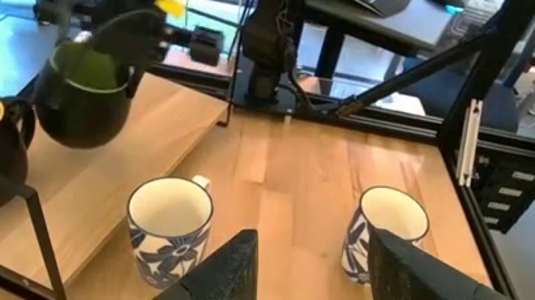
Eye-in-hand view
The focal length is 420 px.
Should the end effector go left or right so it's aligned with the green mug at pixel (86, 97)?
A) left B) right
A)
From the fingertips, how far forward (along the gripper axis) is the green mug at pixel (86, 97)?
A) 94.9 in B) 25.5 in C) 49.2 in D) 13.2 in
D)
